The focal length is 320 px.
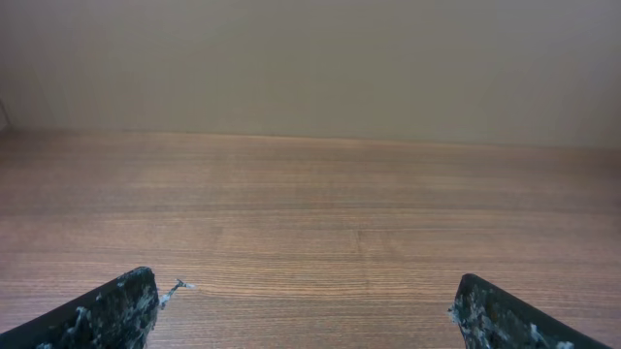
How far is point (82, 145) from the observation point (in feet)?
1.783

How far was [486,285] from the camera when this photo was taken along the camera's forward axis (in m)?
0.083

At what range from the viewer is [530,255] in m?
0.365

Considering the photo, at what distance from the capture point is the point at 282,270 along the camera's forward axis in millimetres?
325

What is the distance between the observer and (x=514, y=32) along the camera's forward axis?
53.7cm

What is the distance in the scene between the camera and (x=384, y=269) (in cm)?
33.3

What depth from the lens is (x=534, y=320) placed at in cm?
6.6

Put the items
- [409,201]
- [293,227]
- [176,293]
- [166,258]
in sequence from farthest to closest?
[409,201], [293,227], [166,258], [176,293]

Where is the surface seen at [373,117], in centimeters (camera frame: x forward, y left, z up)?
(61.2, -12.0, 11.2)

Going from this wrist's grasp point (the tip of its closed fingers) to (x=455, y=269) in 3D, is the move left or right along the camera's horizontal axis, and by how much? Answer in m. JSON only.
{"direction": "right", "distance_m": 0.158}

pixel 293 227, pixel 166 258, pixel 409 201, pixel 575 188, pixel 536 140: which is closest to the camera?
pixel 166 258

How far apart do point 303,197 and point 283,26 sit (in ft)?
0.965

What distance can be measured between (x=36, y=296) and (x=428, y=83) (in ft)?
2.032

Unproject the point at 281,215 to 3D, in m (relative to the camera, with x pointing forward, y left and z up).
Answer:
(0.405, 0.037, -0.051)

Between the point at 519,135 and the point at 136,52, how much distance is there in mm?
746

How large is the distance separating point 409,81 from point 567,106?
0.322 m

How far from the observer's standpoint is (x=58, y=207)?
0.392 meters

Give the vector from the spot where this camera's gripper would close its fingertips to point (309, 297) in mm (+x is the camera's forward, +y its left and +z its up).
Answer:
(203, 1, -82)

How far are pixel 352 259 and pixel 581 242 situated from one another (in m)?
0.297

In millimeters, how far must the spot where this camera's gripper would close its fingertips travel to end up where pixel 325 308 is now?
213

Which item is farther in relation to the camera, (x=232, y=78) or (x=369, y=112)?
(x=369, y=112)

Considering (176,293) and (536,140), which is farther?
(536,140)

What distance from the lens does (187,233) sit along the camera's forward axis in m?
0.365

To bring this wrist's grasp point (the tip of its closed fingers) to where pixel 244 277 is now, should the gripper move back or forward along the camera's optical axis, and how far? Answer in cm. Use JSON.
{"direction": "forward", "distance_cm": 21.8}

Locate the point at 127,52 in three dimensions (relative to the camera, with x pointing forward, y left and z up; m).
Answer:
(0.541, 0.318, 0.213)

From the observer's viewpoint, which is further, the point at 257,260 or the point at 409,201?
the point at 409,201

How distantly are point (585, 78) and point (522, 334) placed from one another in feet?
2.384
